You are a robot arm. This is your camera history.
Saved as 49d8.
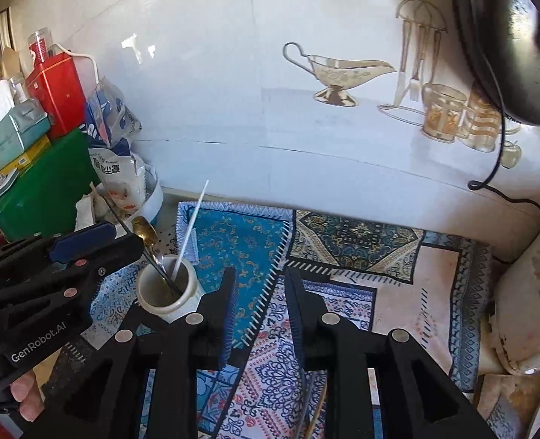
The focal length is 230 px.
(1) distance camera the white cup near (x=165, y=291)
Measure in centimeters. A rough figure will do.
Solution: about 31 centimeters
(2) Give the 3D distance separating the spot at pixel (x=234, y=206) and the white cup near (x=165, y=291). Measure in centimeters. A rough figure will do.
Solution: about 20 centimeters
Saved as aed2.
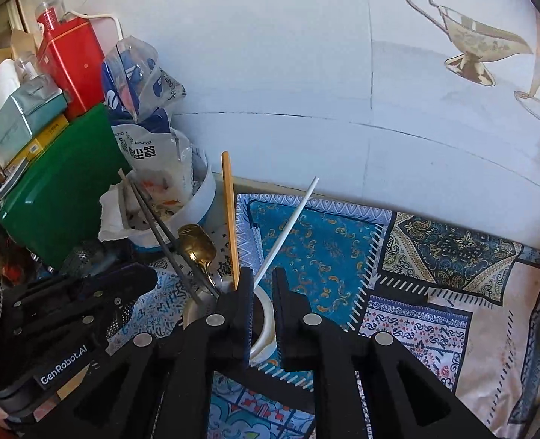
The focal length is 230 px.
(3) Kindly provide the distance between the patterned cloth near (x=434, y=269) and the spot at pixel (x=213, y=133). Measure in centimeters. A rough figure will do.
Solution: about 39 centimeters
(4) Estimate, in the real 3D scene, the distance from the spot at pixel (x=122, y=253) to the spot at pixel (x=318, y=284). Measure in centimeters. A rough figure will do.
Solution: about 30 centimeters
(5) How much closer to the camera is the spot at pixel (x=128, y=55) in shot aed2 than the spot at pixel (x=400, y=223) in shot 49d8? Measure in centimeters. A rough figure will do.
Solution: 19 centimeters
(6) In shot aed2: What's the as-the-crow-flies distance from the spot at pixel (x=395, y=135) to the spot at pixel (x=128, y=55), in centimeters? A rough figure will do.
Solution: about 30 centimeters
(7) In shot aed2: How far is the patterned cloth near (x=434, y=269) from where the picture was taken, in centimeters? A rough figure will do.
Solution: about 27 centimeters
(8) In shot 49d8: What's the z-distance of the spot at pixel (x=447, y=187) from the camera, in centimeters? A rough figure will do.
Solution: about 27 centimeters
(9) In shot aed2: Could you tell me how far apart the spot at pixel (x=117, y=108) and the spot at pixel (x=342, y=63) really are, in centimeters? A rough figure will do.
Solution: about 23 centimeters
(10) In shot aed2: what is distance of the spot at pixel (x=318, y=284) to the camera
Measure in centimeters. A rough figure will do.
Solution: about 30 centimeters
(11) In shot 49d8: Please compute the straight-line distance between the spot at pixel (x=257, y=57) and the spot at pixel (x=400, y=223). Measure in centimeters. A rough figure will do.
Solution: about 34 centimeters
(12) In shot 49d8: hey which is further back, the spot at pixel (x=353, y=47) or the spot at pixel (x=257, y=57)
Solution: the spot at pixel (x=257, y=57)
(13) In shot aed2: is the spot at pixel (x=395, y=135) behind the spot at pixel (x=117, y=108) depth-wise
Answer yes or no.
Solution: yes
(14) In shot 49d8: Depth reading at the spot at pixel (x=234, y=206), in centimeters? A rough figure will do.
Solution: about 42 centimeters
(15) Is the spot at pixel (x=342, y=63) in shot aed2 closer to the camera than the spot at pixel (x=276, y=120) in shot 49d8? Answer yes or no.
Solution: yes
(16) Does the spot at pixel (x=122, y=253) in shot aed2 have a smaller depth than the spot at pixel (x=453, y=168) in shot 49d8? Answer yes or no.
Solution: no
